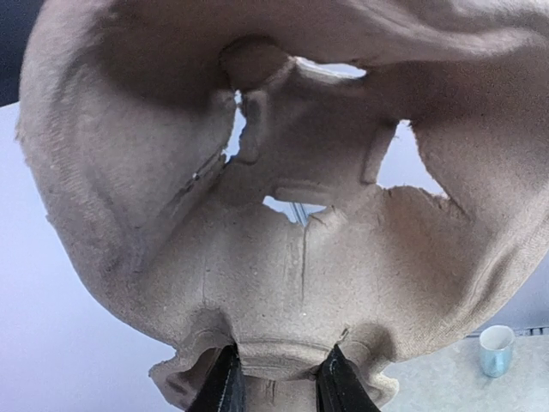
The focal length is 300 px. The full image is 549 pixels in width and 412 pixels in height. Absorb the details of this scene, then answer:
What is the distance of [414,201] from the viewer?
0.261 ft

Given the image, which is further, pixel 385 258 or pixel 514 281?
pixel 385 258

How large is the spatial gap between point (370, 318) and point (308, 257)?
2.5cm

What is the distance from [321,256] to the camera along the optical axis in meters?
0.085

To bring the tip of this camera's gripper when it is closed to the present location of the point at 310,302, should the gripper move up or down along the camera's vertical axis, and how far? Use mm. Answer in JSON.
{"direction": "up", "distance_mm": 25}

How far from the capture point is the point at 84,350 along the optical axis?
0.447 m

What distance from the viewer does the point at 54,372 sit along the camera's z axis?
1.285ft

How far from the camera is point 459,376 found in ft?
1.851

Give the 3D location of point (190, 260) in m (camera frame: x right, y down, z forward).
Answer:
(-0.023, 0.015, 0.080)

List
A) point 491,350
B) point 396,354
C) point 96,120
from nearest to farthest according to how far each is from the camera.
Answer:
point 96,120
point 396,354
point 491,350

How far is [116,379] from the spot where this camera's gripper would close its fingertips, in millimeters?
576

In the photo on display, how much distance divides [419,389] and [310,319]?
746 millimetres

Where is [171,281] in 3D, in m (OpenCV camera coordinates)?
(-0.028, 0.020, 0.077)

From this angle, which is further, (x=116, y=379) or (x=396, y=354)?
(x=116, y=379)

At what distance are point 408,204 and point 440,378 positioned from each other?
76.2 cm

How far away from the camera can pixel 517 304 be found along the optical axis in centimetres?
61.5

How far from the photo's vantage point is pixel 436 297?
74 millimetres

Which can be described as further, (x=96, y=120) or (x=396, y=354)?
(x=396, y=354)

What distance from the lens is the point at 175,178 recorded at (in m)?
0.074

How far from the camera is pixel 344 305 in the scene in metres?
0.081

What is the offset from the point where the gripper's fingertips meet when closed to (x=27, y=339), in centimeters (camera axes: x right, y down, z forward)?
(-43.9, 18.4, 27.9)

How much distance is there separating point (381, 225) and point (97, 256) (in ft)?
0.259

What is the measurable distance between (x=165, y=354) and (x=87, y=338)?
0.566 feet

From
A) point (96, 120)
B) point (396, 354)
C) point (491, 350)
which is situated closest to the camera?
point (96, 120)

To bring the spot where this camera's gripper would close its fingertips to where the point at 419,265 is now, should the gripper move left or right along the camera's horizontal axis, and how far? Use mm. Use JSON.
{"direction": "right", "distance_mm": 40}

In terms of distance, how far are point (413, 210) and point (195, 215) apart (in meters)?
0.062

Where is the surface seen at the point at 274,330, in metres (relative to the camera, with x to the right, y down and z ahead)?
(0.000, 0.032, 0.075)
